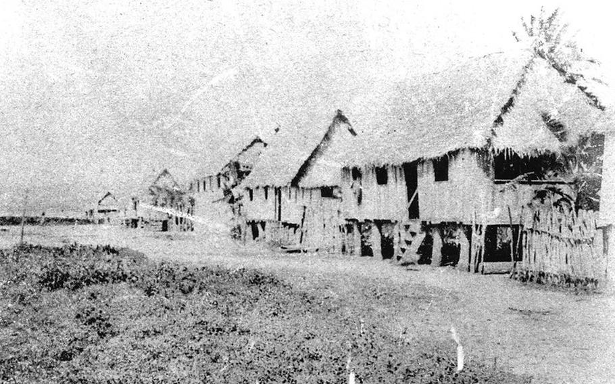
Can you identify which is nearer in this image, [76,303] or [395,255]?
[76,303]

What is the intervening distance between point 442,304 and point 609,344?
3.66 meters

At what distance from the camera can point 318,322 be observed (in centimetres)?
945

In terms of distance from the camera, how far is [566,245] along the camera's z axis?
13.2 m

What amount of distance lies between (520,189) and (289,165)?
15.1m

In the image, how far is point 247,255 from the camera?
23.4 meters

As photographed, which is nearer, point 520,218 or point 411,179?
point 520,218

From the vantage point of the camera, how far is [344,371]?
6984 mm

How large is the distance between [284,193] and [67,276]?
17613 mm

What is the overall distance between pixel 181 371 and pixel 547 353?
5.14 meters

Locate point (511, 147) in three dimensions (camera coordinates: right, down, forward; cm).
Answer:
(612, -133, 1652)

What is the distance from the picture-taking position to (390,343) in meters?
8.15

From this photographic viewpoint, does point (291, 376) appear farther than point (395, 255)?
No

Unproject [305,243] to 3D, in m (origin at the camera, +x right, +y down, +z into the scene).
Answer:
(-0.11, 2.44, 26.08)

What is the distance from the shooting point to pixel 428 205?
63.0ft

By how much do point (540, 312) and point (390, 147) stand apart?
11038 mm

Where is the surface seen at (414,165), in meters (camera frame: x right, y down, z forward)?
(3.96, -0.96, 20.38)

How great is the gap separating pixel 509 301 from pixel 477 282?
9.04 ft

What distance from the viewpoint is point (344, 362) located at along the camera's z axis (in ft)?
24.0

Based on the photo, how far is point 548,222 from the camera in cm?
1377

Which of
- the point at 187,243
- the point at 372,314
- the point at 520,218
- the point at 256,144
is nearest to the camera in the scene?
the point at 372,314

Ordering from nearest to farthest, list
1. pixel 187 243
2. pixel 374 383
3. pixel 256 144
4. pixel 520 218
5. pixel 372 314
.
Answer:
pixel 374 383 < pixel 372 314 < pixel 520 218 < pixel 187 243 < pixel 256 144

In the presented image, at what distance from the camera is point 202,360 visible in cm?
755
